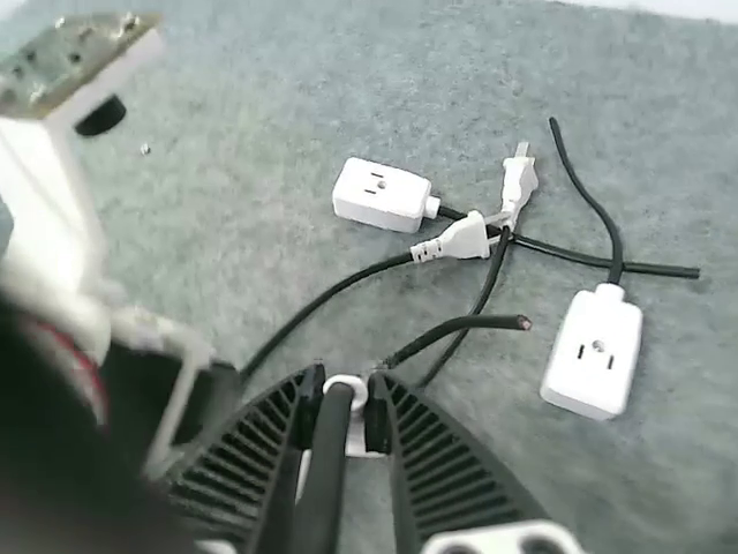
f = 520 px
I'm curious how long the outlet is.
2 inches

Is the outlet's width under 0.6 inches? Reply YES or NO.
NO

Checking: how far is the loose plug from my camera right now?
10 inches

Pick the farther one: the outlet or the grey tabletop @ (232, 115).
the grey tabletop

